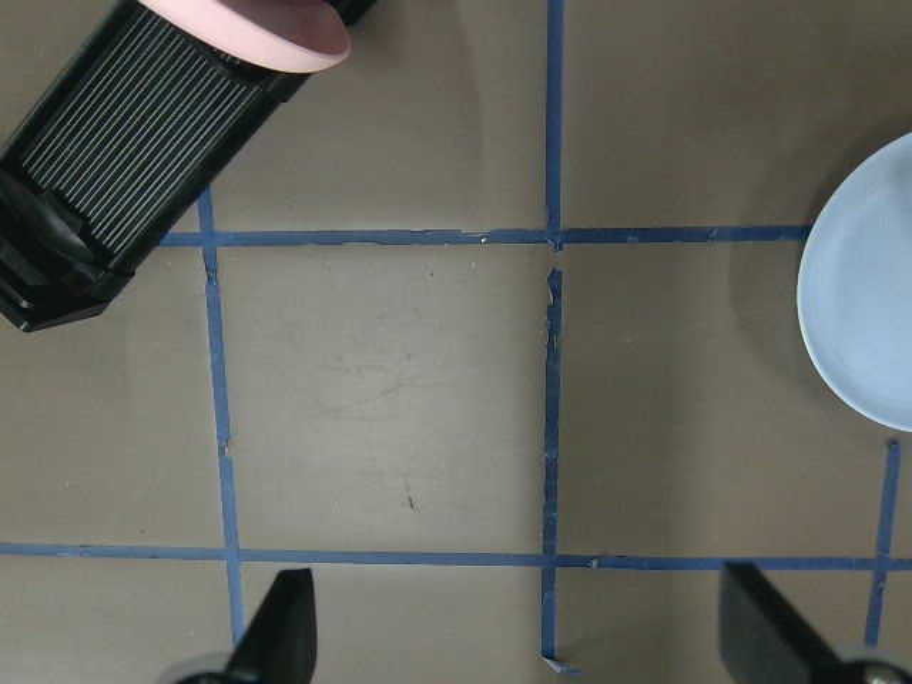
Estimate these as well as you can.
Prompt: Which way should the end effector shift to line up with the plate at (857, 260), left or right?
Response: right

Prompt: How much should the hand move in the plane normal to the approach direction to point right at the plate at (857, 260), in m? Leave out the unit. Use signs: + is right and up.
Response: (0.250, 0.082)

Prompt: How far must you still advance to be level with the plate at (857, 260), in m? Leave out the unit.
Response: 0.292

